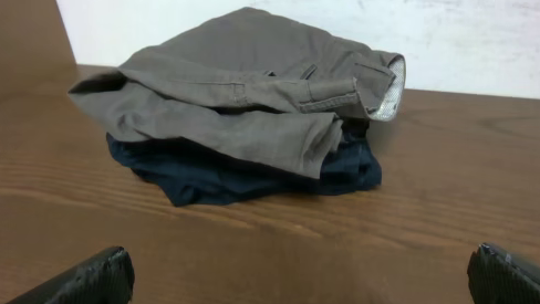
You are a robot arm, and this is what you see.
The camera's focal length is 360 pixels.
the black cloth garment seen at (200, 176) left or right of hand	left
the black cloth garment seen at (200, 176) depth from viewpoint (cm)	34
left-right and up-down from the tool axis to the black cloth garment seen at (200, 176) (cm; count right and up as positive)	-10, -11
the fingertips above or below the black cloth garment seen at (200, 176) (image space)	below
